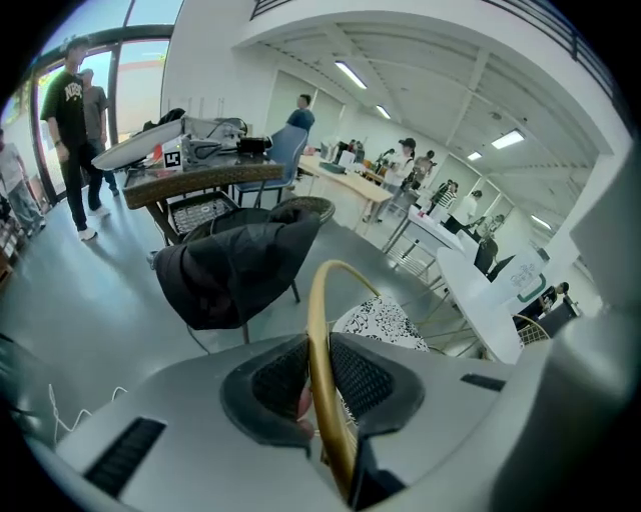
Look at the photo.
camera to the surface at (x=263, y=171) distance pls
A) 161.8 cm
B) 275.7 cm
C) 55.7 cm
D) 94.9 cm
C
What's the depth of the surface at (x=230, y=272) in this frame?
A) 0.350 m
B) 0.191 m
B
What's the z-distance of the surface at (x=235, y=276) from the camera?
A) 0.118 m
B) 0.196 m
B
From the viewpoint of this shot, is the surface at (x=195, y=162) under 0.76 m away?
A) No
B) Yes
B
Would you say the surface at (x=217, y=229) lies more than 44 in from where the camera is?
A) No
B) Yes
A
